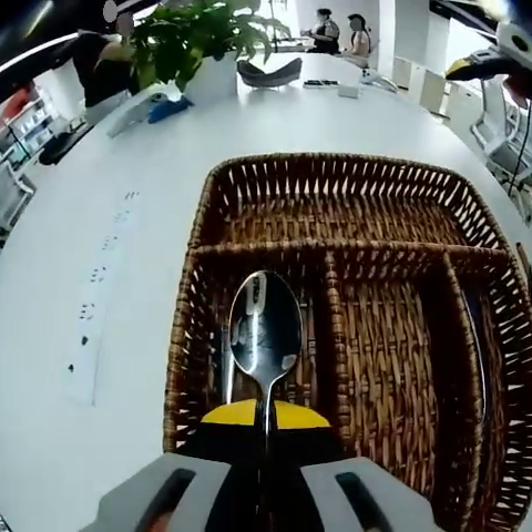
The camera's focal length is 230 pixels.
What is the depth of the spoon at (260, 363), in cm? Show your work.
Actual span ≈ 2.8 cm
Edge pixels: (236, 363), (294, 363)
Span in the image = 294 − 236 = 58 px
Distance from the camera = focal length × actual span ÷ span in the image = 230 × 2.8 ÷ 58 = 11.1 cm
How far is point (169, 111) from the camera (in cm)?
40.5
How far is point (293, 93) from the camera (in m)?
0.391
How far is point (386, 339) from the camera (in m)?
0.140
